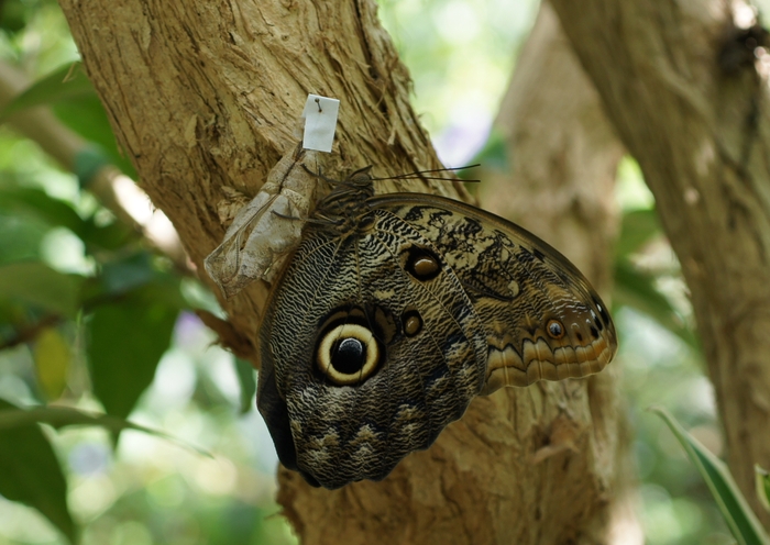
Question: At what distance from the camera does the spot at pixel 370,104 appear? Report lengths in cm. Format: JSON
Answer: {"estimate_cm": 25.5}

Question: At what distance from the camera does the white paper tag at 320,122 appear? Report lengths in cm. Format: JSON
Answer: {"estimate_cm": 24.1}

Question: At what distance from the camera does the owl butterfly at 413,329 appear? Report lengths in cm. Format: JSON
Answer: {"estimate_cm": 25.0}

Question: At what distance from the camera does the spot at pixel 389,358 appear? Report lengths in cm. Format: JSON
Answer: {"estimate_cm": 24.9}

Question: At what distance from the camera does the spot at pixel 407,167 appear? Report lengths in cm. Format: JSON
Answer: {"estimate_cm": 26.3}

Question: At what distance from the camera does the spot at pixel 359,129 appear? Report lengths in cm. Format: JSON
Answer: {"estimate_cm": 25.4}

